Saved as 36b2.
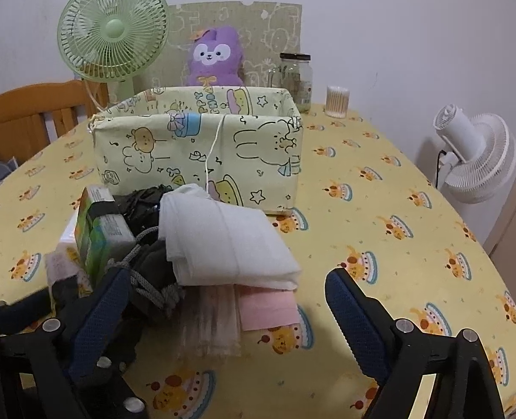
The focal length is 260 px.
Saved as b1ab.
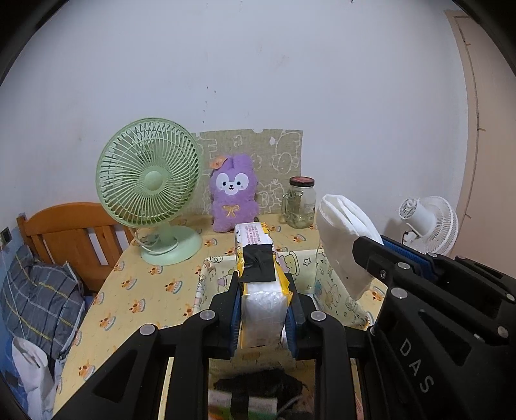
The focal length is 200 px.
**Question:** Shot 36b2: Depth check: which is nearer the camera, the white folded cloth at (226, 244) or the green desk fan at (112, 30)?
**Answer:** the white folded cloth

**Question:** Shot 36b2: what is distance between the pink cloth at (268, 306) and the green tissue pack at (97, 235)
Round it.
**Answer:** approx. 12 centimetres

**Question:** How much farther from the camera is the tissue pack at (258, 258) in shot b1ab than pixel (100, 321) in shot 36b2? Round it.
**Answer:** 3 centimetres

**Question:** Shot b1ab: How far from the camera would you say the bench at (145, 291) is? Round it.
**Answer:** approx. 35 centimetres

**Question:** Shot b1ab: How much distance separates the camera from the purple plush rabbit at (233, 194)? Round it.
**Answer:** approx. 53 centimetres

